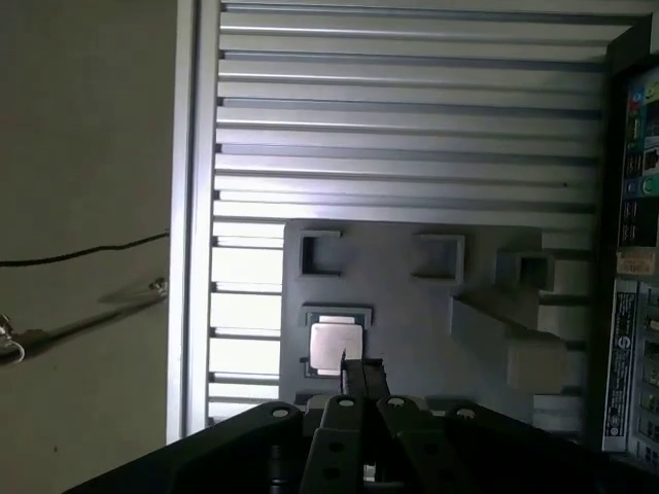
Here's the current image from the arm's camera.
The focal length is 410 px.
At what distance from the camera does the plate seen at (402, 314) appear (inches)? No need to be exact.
14 inches
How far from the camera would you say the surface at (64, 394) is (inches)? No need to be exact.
48 inches
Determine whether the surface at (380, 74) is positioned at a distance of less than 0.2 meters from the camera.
No
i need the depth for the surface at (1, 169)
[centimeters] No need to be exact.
120 centimeters
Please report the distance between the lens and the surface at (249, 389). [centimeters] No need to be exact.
36 centimeters
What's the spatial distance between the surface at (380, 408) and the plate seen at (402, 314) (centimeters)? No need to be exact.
23 centimeters
